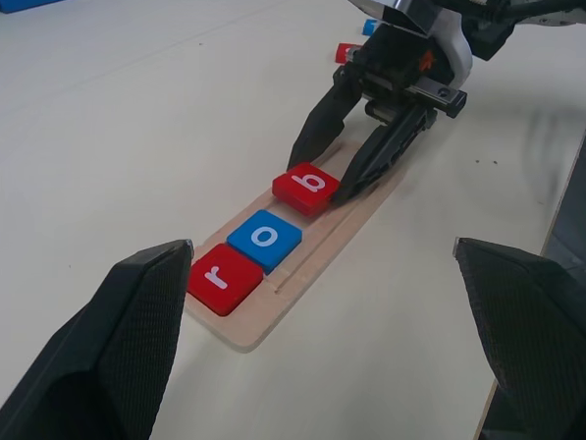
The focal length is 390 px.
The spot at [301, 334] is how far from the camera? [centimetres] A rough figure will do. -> ~18 cm.
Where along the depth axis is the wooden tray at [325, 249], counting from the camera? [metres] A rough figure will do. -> ~0.21 m.
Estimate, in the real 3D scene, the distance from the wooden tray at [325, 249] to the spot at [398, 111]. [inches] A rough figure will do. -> ~4 in.
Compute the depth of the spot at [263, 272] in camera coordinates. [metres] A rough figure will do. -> ~0.20 m.
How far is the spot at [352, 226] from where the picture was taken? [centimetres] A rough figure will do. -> ~22 cm.
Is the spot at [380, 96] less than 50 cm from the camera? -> Yes.
